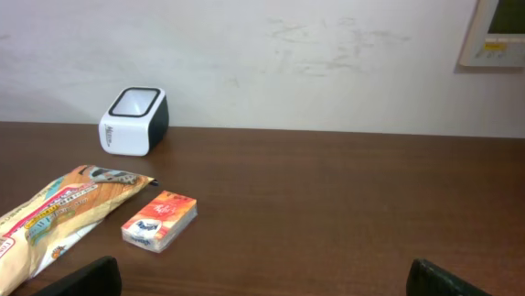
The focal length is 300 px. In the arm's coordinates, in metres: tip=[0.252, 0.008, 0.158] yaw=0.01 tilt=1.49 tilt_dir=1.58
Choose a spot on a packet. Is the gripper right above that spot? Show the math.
Packet: pixel (22, 242)
Spot straight below the gripper: below the image
Offset right in the image: about -0.230 m
Offset up in the image: about 0.140 m
Image right, in the arm's axes = (cos(yaw), sin(yaw)) = (cos(0.01), sin(0.01)) = (1.000, 0.010)
Image up, in the arm's axes = (-sin(yaw), cos(yaw)) = (-0.010, 1.000)
Move = offset right * image right + offset up * image up = -0.230 * (1.000, 0.010) + 0.140 * (-0.010, 1.000) = (-0.231, 0.138) m
Goal = tip + move = (0.252, 0.008) + (-0.231, 0.138) = (0.021, 0.146) m
Distance to move = sqrt((-0.231)^2 + 0.138^2) = 0.269 m
Lined up (within 0.02 m)? 0.269 >= 0.02, so no
